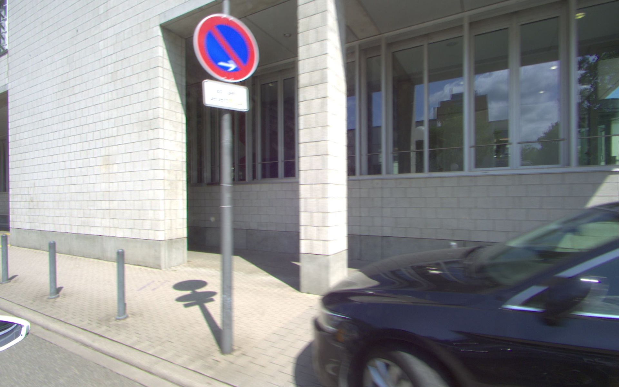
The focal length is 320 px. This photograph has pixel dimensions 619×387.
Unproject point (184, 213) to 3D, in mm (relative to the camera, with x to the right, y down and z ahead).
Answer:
(-2723, 302, 6902)

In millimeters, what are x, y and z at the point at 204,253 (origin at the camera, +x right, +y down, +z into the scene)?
(-2730, 1342, 8170)

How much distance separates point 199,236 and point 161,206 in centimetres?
333

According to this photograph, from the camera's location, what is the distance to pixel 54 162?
8686 mm

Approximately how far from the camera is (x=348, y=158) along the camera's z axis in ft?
16.3

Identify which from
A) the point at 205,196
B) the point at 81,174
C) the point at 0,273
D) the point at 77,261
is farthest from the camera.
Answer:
the point at 205,196

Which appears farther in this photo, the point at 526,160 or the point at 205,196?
the point at 205,196

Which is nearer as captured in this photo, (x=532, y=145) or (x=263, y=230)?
(x=532, y=145)

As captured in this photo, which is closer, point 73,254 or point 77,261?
point 77,261

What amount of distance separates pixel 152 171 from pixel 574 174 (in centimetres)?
778

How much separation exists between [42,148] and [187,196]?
5512mm

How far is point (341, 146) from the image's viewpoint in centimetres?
489

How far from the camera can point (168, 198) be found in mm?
6584

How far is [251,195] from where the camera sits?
8574 millimetres

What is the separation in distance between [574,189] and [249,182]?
6901mm

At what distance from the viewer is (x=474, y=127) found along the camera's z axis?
633 centimetres

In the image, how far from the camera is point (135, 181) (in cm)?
685

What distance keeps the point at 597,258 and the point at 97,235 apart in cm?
894

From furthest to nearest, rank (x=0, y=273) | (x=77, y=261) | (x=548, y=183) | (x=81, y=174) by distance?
1. (x=81, y=174)
2. (x=77, y=261)
3. (x=0, y=273)
4. (x=548, y=183)

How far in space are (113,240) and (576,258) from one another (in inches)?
321

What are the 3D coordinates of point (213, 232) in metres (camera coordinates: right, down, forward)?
(-2.84, 0.92, 9.33)

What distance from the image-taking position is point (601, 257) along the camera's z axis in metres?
2.55

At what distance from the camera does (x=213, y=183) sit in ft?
30.5
